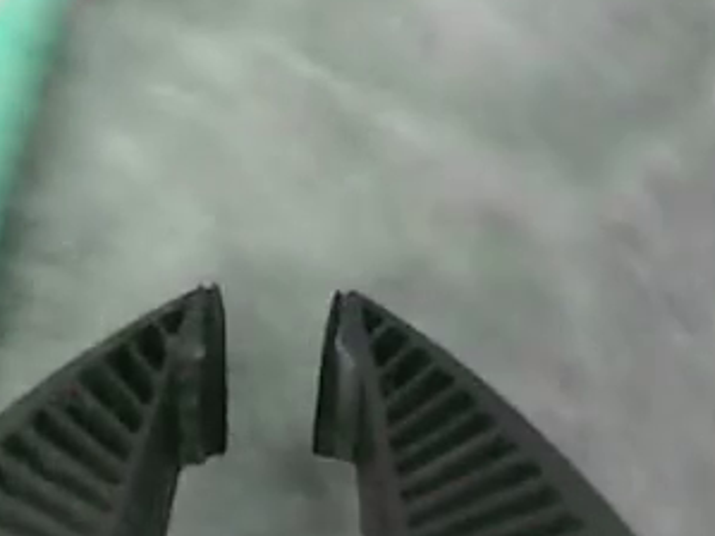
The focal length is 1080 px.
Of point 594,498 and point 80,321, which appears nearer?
point 594,498

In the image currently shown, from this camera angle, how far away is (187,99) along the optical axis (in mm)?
132

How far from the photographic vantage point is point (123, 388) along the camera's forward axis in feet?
0.361

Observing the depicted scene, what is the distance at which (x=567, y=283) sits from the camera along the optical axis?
14.3cm

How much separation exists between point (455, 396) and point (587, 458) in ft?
0.131

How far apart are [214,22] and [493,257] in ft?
0.154

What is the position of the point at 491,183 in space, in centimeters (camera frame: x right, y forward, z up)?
(1.7, 14.0, 1.1)

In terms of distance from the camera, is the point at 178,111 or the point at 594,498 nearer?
the point at 594,498

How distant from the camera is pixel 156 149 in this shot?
5.19 inches

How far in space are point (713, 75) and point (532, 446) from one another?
69mm

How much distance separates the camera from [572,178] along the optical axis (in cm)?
14.3

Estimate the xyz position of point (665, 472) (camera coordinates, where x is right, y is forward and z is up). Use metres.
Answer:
(0.040, 0.146, -0.026)

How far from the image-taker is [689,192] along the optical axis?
14.6cm

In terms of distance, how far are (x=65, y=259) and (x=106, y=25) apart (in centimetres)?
2.9

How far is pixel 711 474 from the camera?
14.8 centimetres

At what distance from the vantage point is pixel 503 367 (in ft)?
0.463

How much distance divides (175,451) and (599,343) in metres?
0.058

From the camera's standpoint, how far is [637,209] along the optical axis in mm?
145

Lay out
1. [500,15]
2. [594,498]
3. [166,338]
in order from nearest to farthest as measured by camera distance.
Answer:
[594,498], [166,338], [500,15]

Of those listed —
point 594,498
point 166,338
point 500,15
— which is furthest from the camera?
point 500,15

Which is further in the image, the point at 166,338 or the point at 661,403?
the point at 661,403

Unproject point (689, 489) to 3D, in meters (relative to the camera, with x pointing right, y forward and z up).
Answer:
(0.043, 0.147, -0.029)
